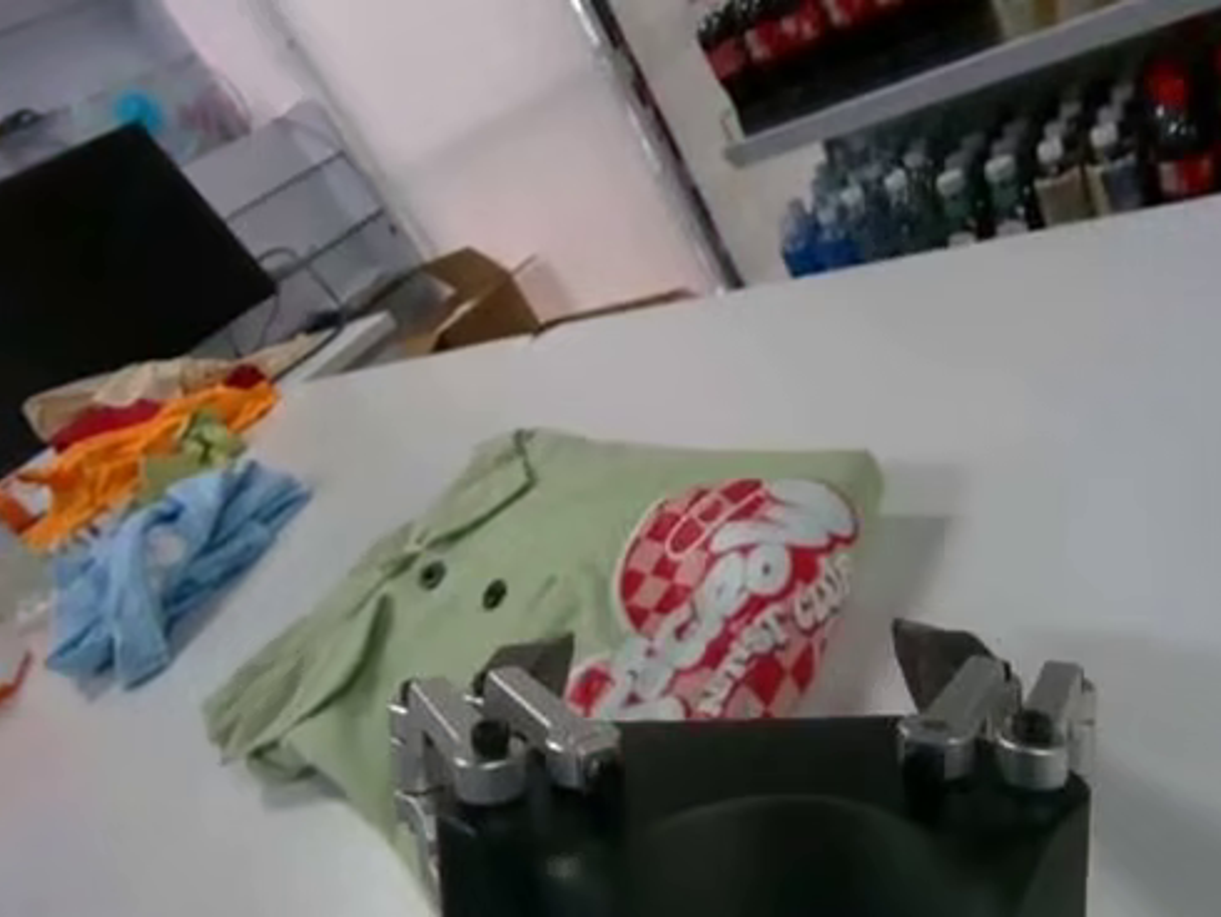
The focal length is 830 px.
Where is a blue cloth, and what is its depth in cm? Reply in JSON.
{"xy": [188, 541], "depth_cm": 62.2}
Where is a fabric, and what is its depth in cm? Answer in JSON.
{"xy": [509, 576], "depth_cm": 40.3}
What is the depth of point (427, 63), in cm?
235.8
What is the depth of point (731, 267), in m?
2.33
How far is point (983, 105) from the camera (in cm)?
130.1
